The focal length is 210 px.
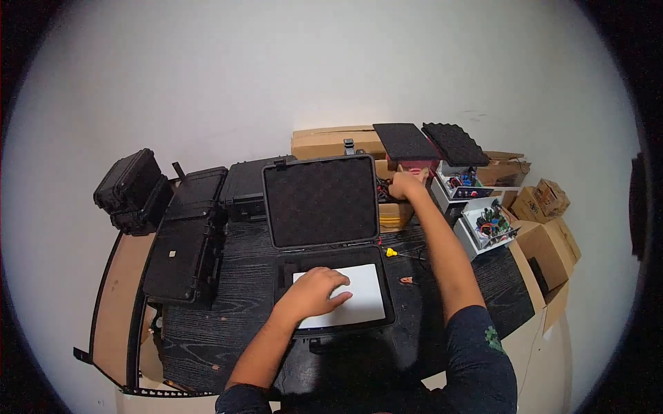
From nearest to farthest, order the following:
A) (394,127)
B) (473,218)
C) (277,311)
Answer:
(277,311) < (473,218) < (394,127)

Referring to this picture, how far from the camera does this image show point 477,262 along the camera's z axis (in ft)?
1.721

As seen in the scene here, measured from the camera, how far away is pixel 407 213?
1.873 ft

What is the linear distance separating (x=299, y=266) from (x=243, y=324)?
0.772ft

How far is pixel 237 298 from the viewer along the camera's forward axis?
52.2 centimetres

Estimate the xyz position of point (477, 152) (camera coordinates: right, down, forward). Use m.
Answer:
(0.603, -0.211, 0.643)

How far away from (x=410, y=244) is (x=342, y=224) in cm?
26.9

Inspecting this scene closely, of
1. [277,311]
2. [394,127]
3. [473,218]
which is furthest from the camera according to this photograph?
[394,127]

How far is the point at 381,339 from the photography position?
0.440m

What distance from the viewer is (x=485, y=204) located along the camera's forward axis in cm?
79.0

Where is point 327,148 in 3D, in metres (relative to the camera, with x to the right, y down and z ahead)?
(0.020, -0.264, 0.938)

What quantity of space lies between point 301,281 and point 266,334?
0.130 meters

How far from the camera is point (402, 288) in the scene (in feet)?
1.739

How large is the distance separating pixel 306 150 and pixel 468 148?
0.708 meters

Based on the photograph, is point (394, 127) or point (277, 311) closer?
point (277, 311)

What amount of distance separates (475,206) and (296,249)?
821 millimetres

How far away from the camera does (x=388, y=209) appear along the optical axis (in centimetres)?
58.4

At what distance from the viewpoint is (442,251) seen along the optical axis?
0.364 metres

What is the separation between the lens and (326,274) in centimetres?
41.0

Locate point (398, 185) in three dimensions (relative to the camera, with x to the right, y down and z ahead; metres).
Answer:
(0.188, -0.052, 0.504)

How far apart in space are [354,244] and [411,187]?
0.203 meters
